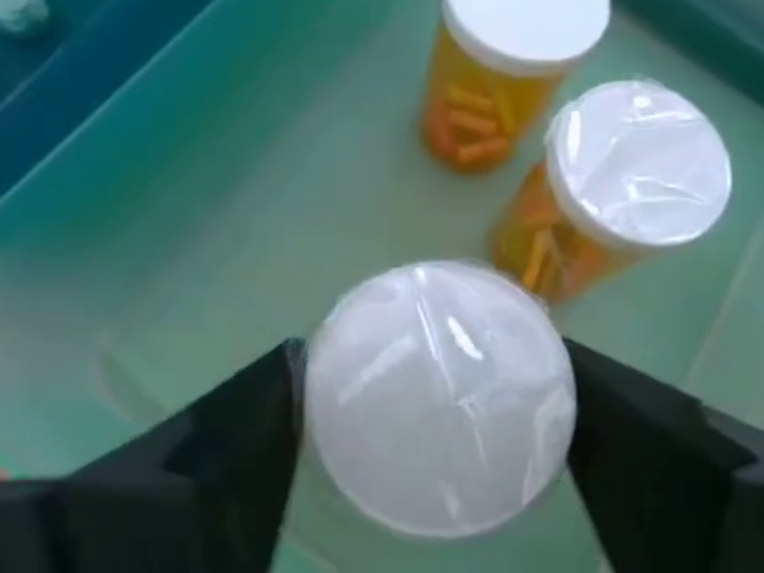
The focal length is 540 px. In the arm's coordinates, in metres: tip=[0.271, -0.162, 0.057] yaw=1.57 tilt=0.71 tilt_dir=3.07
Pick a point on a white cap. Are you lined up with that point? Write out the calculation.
White cap: at (437, 397)
Spot straight below the gripper: (441, 367)
Gap right in the image ≈ -0.003 m
Gap up in the image ≈ -0.008 m
Image right, in the arm's axes = (cos(yaw), sin(yaw)) = (cos(1.57), sin(1.57)) = (0.001, 1.000)
Image up, in the arm's axes = (-sin(yaw), cos(yaw)) = (-1.000, 0.001)
Move = gap right × image right + gap up × image up = -0.003 × (0.001, 1.000) + (-0.008) × (-1.000, 0.001) = (0.008, -0.003) m
Target = tip + move = (0.271, -0.162) + (0.008, -0.003) = (0.279, -0.165) m
Distance to move = √(0.008² + (-0.003)²) = 0.009 m
Lined up (within 0.02 m)? 0.009 < 0.02, so yes
